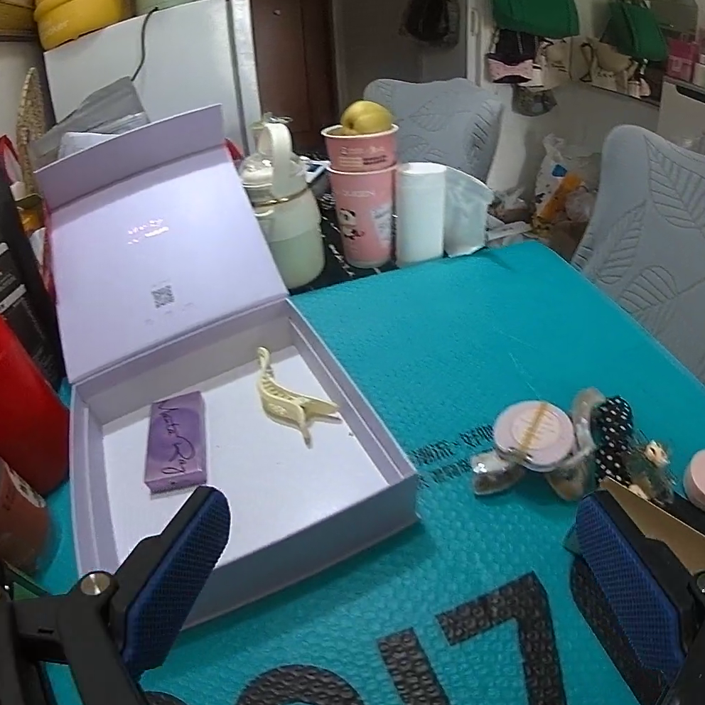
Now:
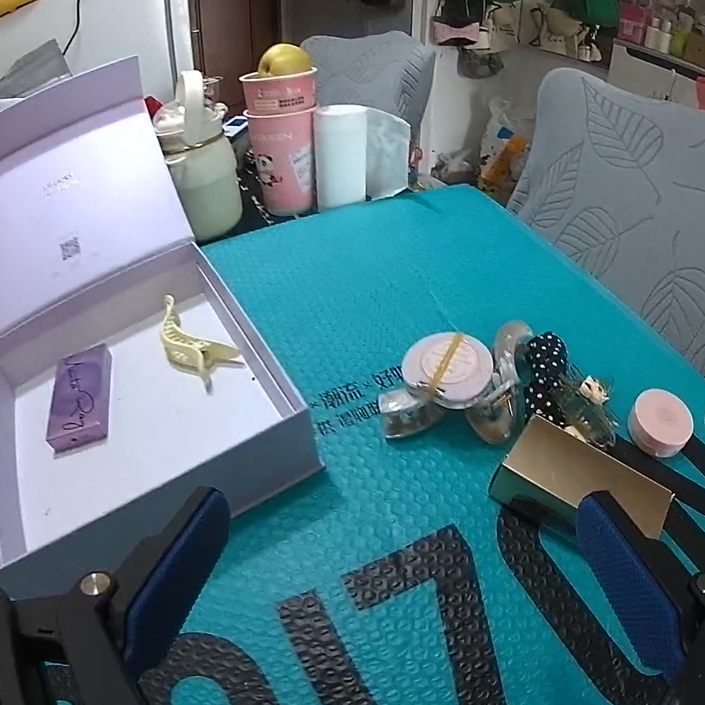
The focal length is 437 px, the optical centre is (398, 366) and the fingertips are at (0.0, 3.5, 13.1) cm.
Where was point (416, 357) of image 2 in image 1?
[506, 424]
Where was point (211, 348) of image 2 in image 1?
[310, 404]
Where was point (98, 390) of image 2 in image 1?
[197, 437]
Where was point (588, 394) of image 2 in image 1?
[652, 458]
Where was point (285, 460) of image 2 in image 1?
[386, 514]
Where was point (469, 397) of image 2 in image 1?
[552, 462]
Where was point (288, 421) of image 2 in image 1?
[400, 484]
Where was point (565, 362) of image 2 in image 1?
[632, 426]
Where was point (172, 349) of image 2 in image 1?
[270, 402]
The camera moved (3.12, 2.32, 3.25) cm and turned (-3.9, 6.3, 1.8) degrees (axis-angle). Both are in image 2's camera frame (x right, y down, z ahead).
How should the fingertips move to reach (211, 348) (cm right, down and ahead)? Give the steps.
In image 1: (310, 404)
Lens distortion: too large to triangulate
Depth ≈ 30.4 cm
Right of the camera ≈ -13.9 cm
Down from the camera ≈ -1.4 cm
Offset = (right, down, depth) - fingertips = (-13.9, -1.4, 30.4) - (0.0, 3.5, 13.1) = (-13.9, -4.9, 17.3) cm
Would closing now pinch that exact spot? no
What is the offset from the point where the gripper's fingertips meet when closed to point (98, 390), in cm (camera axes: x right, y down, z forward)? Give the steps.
In image 1: (197, 437)
Lens distortion: too large to triangulate
Depth ≈ 26.9 cm
Right of the camera ≈ -22.3 cm
Down from the camera ≈ 1.8 cm
Offset = (right, down, depth) - fingertips = (-22.3, 1.8, 26.9) - (0.0, 3.5, 13.1) = (-22.3, -1.7, 13.8) cm
Would closing now pinch that exact spot? no
